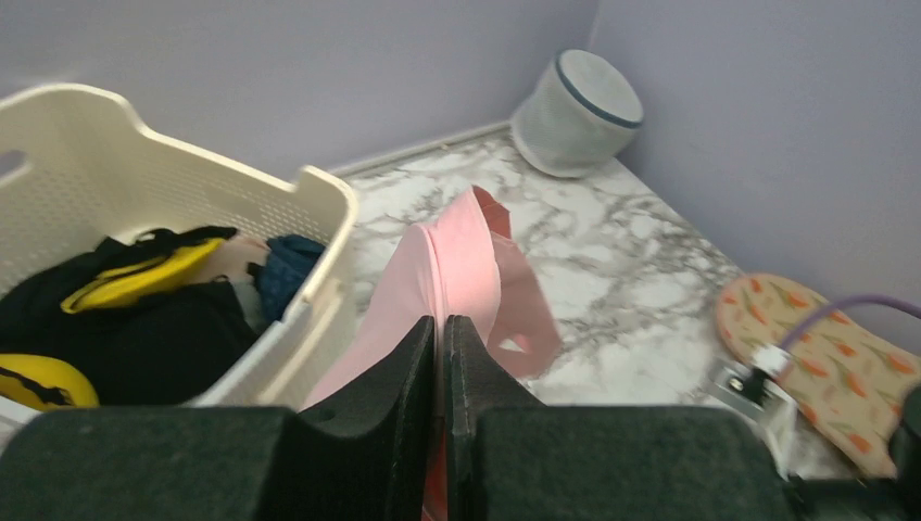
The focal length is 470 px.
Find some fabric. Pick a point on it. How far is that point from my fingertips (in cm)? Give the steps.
Where the fingertips would meet: at (441, 325), depth ≈ 14.9 cm
Fabric: at (295, 252), depth ≈ 46.3 cm
Ahead = object depth - fingertip depth = 46.3 - 14.9 = 31.4 cm
Right of the fingertips ≈ -15.9 cm
Down from the fingertips ≈ -3.3 cm
Total distance = √(ahead² + right² + down²) = √(31.4² + (-15.9)² + (-3.3)²) = 35.4 cm
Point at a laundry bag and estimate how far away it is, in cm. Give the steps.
Pixel: (577, 119)
Edge pixels: (535, 168), (616, 71)
Apparent size = √((616 - 535)² + (168 - 71)²) = 126 px
Physical size ≈ 19.7 cm
Depth = focal length × physical size / apparent size = 470 × 19.7 / 126 = 73.5 cm
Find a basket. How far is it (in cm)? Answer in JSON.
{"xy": [106, 178], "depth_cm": 53.1}
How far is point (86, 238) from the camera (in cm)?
54.6
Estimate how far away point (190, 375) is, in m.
0.399
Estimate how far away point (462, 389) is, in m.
0.085
